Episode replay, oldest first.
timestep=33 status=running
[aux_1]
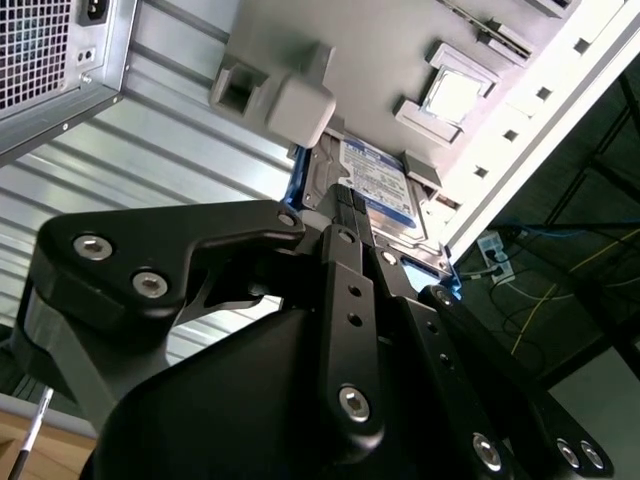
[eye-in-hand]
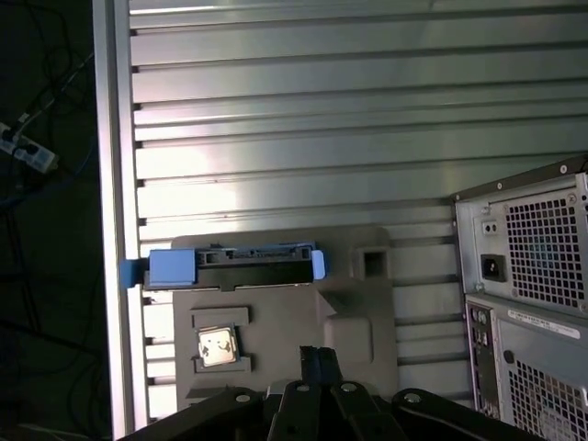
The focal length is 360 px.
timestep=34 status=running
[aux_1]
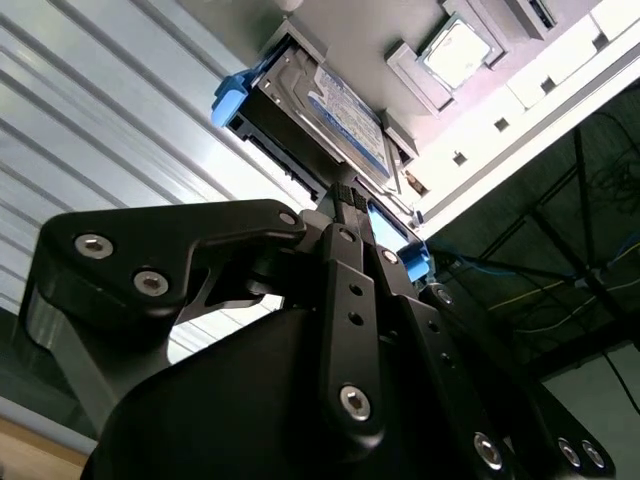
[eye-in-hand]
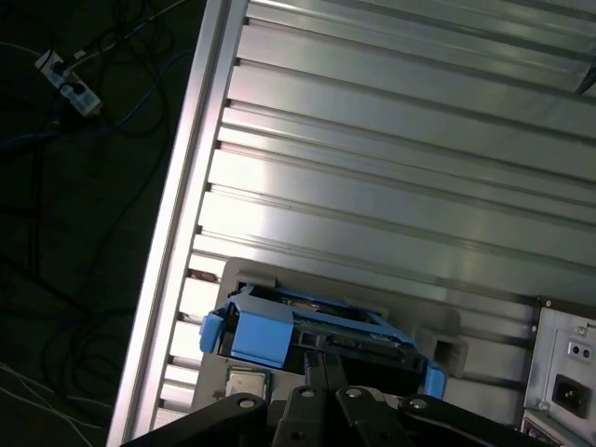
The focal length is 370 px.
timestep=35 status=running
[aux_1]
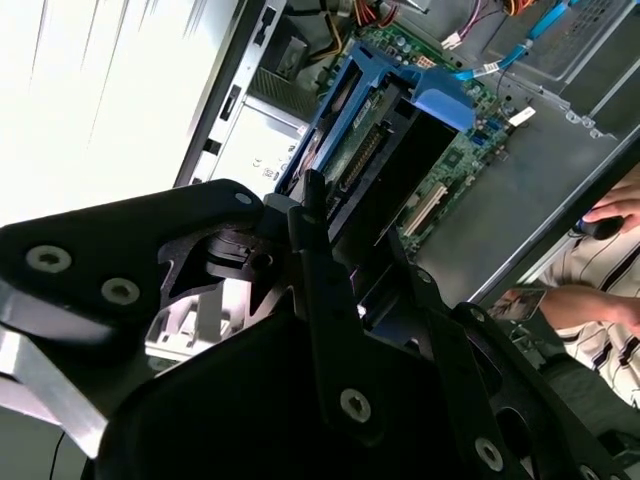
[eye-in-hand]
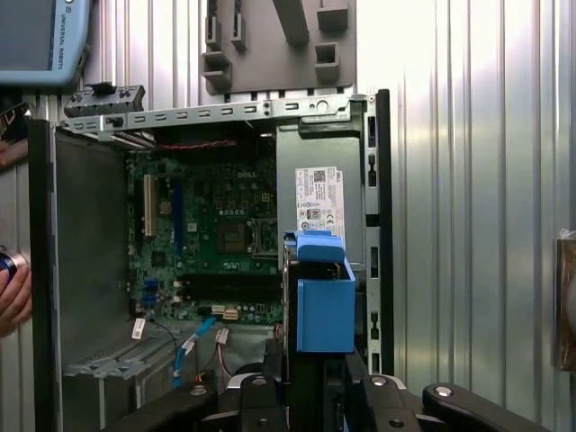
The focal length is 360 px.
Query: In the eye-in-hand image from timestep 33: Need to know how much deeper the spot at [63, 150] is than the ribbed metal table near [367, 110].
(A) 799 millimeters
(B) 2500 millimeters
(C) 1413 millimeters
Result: A
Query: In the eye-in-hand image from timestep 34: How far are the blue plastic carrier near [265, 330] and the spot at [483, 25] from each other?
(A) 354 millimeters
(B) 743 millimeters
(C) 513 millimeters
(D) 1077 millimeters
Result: A
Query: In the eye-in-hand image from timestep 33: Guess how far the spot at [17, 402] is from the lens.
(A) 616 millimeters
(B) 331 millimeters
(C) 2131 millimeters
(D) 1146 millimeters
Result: D
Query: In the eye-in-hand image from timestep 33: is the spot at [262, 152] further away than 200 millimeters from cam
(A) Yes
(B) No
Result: A
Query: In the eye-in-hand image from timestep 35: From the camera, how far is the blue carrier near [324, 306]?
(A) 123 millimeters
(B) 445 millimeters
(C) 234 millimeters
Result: A
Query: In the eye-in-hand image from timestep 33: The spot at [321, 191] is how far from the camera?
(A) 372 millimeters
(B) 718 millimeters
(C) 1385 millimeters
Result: A
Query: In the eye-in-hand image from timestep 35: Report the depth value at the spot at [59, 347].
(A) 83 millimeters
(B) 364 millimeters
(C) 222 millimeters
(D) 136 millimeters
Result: B
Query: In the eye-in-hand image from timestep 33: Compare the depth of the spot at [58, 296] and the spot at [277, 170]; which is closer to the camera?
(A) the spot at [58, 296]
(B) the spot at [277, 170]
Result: B
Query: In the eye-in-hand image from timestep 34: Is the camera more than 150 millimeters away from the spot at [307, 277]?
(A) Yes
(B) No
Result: A
